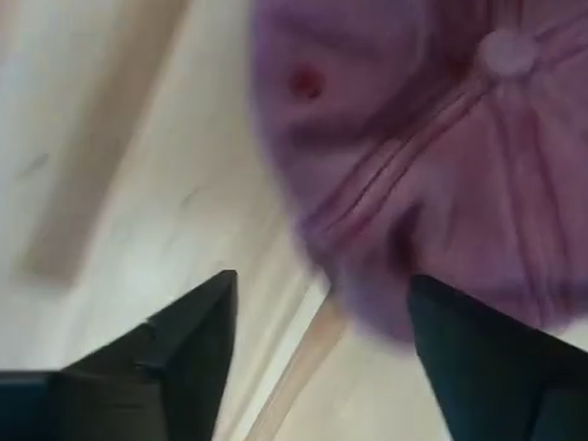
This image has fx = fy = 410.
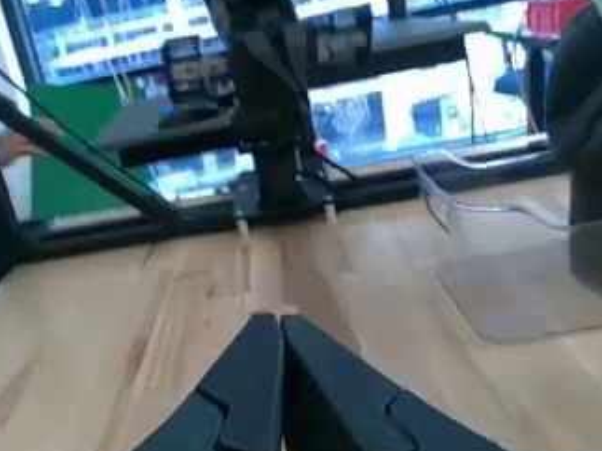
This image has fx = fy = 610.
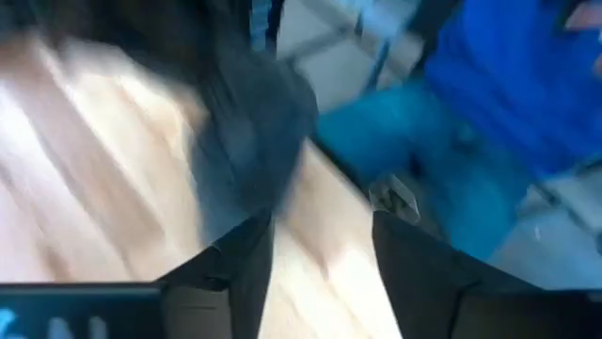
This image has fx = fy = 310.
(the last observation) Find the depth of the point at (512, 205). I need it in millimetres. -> 642 mm
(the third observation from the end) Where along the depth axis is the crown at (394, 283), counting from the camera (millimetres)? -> 166 mm
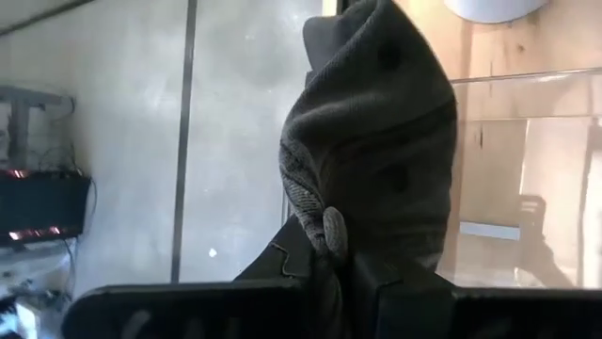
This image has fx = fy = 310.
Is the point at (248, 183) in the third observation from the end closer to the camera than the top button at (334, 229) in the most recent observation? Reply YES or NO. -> NO
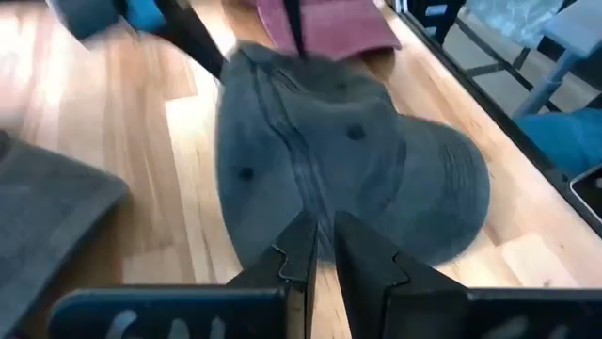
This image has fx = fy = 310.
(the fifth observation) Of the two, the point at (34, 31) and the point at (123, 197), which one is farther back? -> the point at (34, 31)
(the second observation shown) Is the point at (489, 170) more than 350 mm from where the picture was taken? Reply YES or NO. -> YES
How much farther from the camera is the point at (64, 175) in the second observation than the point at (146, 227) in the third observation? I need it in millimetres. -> 515 mm
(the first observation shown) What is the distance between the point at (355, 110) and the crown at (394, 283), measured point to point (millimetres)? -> 70 mm
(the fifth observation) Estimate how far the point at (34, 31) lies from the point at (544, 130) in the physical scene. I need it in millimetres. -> 787 mm
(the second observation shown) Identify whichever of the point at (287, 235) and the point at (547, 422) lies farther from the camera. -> the point at (287, 235)
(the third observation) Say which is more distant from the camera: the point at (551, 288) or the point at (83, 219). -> the point at (551, 288)
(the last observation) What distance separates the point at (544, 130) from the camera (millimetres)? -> 572 mm
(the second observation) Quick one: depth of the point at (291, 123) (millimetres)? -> 707 mm
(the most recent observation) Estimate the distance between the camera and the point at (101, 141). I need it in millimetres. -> 253 mm
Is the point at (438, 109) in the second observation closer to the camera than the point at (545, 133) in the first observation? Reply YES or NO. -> NO
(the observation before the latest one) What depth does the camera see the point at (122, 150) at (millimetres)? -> 2085 mm
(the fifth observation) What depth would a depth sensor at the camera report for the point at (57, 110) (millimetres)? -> 265 mm
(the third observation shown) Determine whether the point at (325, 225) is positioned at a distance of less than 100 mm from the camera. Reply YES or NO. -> NO
